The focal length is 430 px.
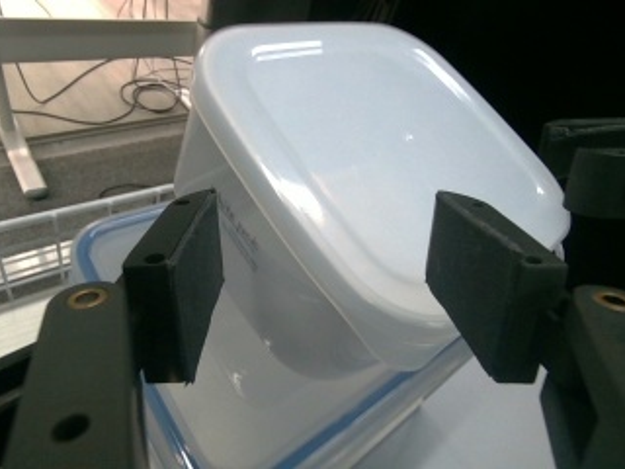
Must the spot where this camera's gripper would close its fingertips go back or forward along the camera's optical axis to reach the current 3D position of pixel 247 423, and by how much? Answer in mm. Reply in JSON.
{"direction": "forward", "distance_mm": 21}

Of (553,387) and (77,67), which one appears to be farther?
(77,67)

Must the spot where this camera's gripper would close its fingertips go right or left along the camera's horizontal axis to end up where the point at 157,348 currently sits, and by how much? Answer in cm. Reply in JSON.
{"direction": "left", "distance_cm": 3.6}

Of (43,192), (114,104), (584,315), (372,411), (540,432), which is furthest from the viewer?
(114,104)

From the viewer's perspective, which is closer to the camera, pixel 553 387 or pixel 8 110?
pixel 553 387

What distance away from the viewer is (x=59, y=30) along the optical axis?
4.447 feet

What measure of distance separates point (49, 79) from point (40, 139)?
43.0cm

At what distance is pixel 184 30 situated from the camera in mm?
1650

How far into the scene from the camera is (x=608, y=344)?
0.06 m

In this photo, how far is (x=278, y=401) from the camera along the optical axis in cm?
14.2

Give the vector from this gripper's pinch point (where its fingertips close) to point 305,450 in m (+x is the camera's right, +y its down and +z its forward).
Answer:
(-0.008, 0.066, 0.022)

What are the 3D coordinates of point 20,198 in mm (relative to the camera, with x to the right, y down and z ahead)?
(-904, -112, 1272)

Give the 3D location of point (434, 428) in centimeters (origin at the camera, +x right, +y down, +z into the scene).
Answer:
(12.9, 20.7, 45.4)

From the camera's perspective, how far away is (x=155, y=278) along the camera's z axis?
3.01 inches

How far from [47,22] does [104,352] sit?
1.65 metres

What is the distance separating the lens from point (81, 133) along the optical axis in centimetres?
157.7

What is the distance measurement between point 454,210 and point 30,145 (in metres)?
1.72

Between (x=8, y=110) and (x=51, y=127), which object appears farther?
(x=51, y=127)

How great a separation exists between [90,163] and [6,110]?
0.980ft

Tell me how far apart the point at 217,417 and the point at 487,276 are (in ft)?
0.31

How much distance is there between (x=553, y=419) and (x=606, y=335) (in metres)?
0.02

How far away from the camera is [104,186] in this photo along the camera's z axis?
4.673ft

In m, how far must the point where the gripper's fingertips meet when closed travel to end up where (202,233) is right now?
0.04

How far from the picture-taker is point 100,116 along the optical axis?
168.3 centimetres

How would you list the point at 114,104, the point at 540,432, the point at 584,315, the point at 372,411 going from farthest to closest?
the point at 114,104 > the point at 540,432 > the point at 372,411 > the point at 584,315

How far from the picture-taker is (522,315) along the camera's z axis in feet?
0.26

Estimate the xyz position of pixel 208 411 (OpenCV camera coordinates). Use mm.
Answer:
(-33, 56, 133)
